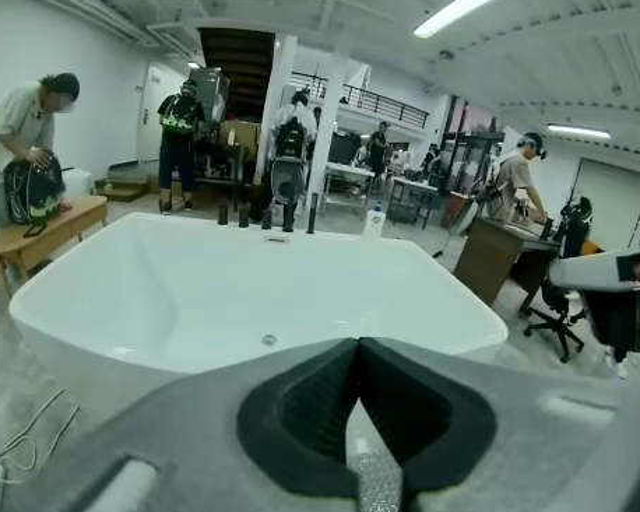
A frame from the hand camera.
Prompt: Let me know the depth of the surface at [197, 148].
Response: Approx. 2.50 m.

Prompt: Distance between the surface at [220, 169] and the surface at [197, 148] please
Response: Approx. 0.54 m.

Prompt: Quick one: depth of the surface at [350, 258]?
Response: Approx. 0.96 m.

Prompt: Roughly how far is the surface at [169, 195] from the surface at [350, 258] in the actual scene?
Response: Approx. 2.49 m.

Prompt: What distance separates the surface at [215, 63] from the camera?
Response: Approx. 2.76 m.

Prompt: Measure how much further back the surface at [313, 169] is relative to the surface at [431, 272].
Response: Approx. 2.10 m.

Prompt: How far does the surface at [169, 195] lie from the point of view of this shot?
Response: Approx. 2.31 m.

